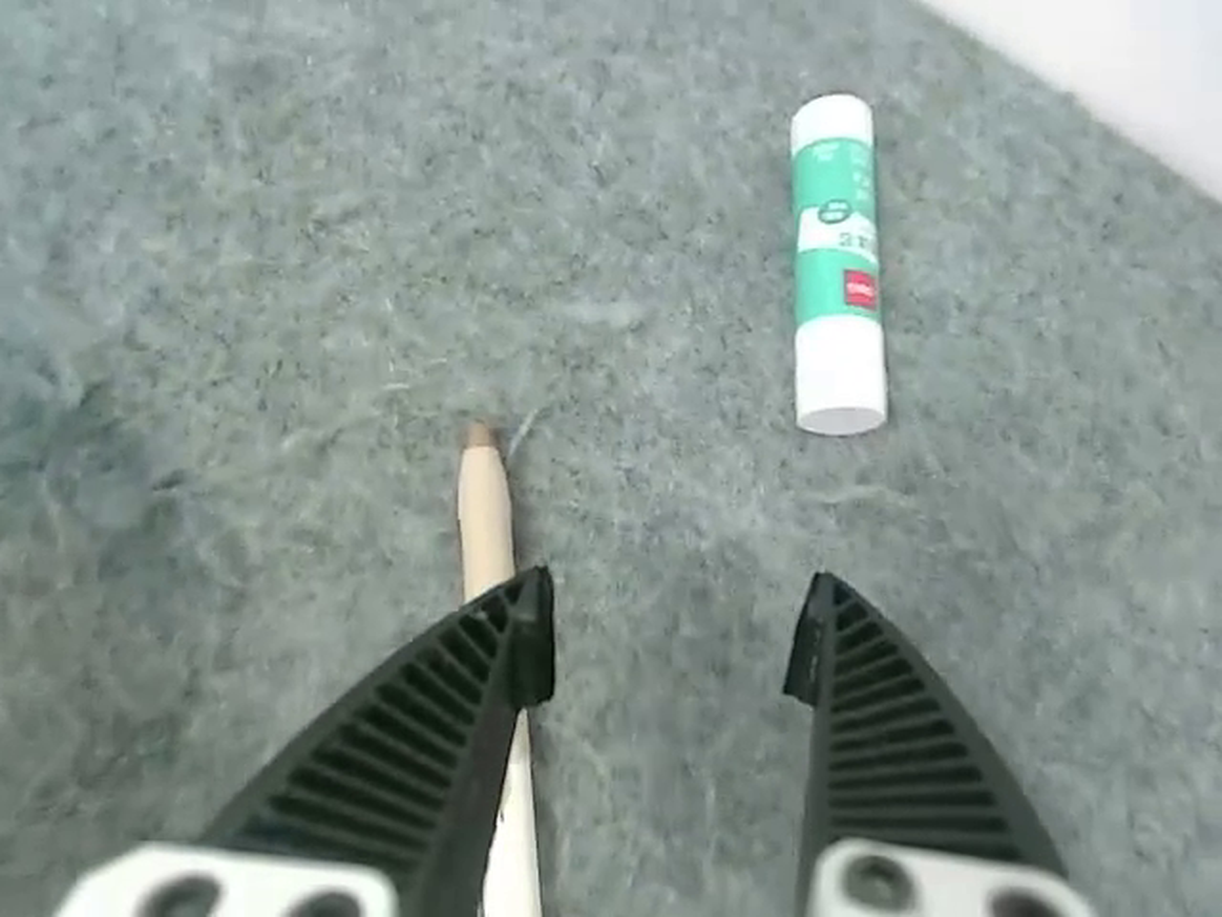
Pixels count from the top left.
How much jaw opening does the glue stick at (839, 270) require?
Answer: It's about 2.0 cm across.
How far is the pencil at (489, 507) away from the glue stick at (839, 270)?
Answer: That's roughly 9.8 cm.
